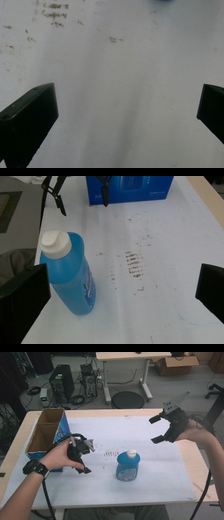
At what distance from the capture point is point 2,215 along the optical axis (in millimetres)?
1416

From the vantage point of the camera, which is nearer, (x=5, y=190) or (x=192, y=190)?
(x=192, y=190)

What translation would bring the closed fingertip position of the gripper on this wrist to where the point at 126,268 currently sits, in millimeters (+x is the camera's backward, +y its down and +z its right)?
(-244, 14, 29)

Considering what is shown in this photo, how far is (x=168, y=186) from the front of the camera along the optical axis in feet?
1.491

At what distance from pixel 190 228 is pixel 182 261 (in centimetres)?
11.8

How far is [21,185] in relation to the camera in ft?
5.499

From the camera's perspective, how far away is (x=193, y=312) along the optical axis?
0.302 meters

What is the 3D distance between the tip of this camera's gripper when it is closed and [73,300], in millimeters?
142

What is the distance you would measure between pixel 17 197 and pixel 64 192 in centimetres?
140.0

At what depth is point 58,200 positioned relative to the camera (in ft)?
1.042

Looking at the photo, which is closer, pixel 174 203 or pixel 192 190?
pixel 174 203

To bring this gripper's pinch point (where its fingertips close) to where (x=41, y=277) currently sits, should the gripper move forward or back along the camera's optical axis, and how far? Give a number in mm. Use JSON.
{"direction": "back", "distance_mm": 31}

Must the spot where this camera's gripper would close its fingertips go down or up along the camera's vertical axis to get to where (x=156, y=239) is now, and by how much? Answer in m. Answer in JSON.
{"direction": "up", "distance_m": 0.059}

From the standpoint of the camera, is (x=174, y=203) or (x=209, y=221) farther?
(x=174, y=203)

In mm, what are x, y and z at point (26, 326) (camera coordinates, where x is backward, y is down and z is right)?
(-68, 31, -39)

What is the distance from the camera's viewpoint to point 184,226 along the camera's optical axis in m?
0.428

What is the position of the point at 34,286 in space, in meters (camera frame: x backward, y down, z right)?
(-0.074, 0.013, -0.039)

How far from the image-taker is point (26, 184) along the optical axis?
66.58 inches

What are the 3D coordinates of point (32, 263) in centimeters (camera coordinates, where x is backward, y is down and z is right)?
(-49.5, 1.3, -26.2)

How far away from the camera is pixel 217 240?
40.0 centimetres

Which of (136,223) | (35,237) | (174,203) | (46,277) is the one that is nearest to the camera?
(46,277)

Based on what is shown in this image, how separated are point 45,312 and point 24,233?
1.222 metres

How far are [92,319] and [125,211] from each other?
32.2cm

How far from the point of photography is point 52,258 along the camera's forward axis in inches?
6.41

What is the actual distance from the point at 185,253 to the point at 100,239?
0.218m

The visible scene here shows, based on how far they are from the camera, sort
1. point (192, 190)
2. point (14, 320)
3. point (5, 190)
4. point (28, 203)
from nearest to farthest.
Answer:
point (14, 320), point (192, 190), point (28, 203), point (5, 190)

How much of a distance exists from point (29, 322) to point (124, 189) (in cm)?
45.0
